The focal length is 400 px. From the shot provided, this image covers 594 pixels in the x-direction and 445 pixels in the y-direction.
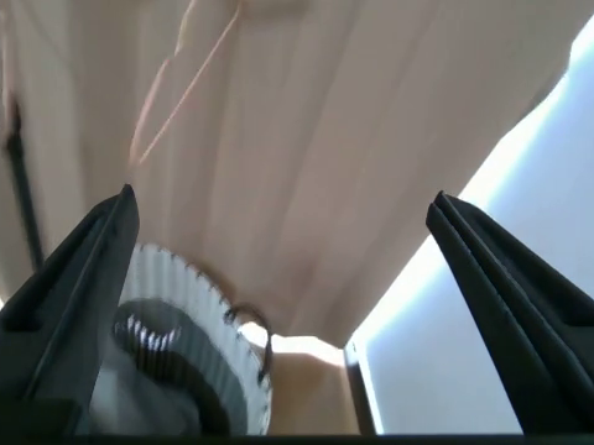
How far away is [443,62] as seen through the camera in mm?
684

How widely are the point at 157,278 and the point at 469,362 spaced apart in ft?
2.125

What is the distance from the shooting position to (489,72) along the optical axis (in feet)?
2.311

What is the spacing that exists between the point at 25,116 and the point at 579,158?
3.072ft

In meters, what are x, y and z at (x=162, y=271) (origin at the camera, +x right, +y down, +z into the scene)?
(-0.269, 0.098, 0.781)

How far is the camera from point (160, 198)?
83.9 cm

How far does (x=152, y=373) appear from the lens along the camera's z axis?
951 millimetres

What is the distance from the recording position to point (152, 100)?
0.679 m

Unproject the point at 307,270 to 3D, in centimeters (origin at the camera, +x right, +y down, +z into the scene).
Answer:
(2.6, 13.0, 110.1)

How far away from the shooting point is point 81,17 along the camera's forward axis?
1.841ft

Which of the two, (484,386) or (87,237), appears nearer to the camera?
(87,237)

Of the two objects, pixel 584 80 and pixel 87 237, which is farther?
pixel 584 80

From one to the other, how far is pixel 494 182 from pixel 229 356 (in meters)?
0.634

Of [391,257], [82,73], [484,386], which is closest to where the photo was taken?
[82,73]

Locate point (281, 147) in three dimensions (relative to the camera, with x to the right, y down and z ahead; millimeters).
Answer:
(-33, -152, 819)

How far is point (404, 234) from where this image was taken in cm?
96.4

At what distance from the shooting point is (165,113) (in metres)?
0.701

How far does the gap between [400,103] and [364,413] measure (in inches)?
33.07

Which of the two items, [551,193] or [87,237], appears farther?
[551,193]

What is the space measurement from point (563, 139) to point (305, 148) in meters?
0.451

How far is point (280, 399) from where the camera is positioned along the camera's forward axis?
1.132m

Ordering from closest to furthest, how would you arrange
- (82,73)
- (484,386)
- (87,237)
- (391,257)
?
(87,237), (82,73), (484,386), (391,257)

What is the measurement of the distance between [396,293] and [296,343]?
387 mm
